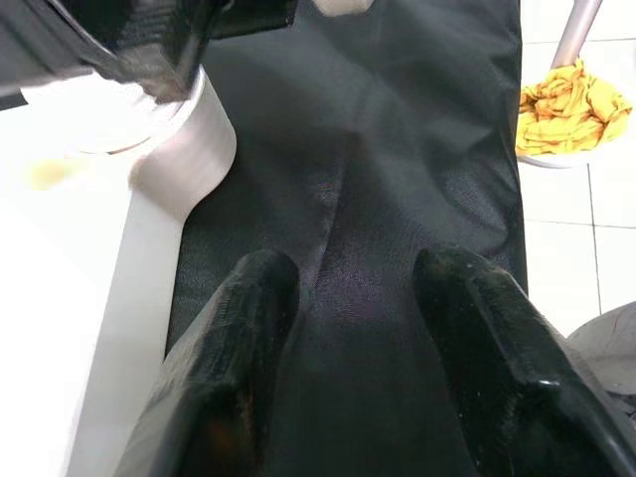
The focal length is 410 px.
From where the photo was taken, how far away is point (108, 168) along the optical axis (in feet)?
0.371

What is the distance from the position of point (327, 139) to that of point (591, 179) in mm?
911

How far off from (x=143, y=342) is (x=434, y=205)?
95 millimetres

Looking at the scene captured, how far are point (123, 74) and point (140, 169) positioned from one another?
36mm

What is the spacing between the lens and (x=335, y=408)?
10.4 cm

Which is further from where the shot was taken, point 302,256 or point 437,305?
point 302,256

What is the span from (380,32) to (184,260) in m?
0.126

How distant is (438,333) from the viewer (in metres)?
0.088

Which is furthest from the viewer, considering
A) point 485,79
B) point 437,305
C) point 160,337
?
point 485,79

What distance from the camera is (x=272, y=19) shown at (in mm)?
100

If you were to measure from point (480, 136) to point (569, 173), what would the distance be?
2.877 feet

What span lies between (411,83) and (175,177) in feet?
0.322

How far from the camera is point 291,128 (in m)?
0.157

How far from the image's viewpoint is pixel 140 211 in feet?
0.376

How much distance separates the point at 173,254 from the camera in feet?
0.426

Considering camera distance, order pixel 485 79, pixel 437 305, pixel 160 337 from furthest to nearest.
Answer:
1. pixel 485 79
2. pixel 160 337
3. pixel 437 305

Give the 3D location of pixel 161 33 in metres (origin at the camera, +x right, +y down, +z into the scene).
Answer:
(-0.028, -0.036, 0.071)

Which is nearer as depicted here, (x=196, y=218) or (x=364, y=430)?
(x=364, y=430)

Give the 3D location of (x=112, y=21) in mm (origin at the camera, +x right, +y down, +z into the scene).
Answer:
(-37, -38, 71)

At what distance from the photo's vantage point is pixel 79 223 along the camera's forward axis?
0.374 feet

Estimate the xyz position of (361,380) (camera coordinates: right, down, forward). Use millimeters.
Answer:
(10, 37, 106)

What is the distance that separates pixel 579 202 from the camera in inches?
33.31

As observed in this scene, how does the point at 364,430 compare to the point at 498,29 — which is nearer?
the point at 364,430
